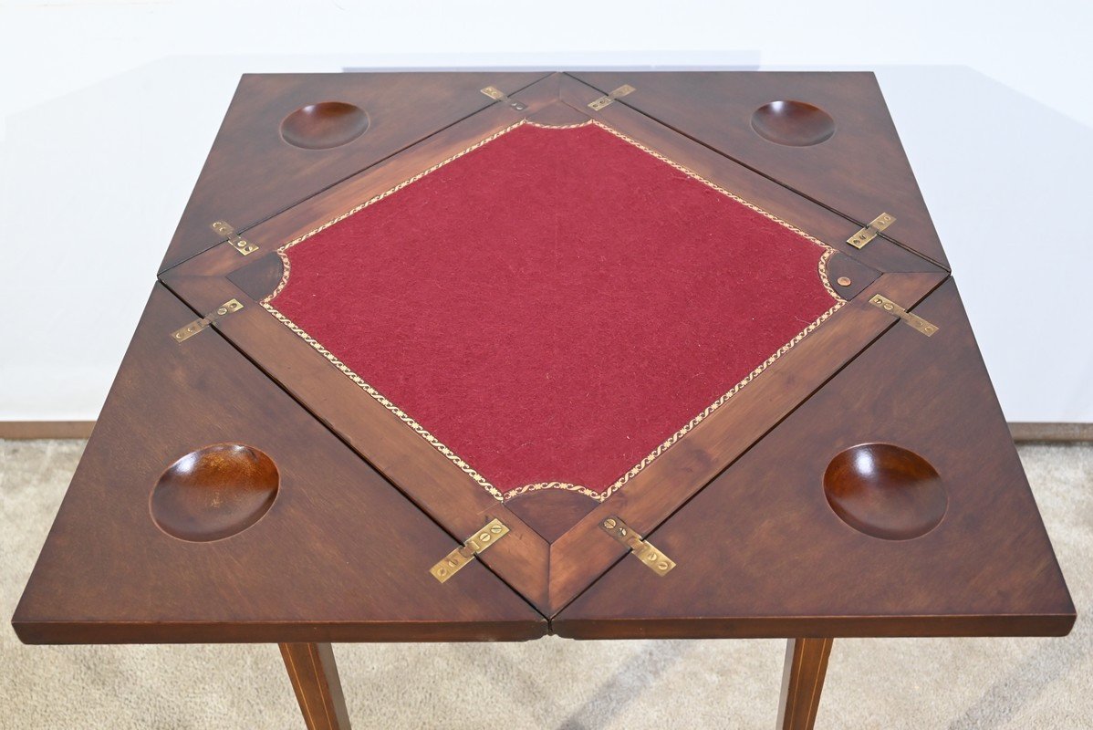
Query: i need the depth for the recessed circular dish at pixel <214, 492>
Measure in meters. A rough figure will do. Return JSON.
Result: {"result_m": 1.4}
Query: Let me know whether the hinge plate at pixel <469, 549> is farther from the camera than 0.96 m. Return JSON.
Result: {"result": true}
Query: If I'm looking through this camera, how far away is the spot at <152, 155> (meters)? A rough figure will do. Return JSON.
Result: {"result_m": 2.0}
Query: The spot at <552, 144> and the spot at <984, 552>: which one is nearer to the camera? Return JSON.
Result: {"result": "spot at <984, 552>"}
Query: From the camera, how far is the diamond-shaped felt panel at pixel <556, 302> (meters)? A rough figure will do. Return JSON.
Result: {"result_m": 1.6}
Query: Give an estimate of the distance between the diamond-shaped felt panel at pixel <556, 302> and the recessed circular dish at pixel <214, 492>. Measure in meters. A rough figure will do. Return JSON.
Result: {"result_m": 0.4}
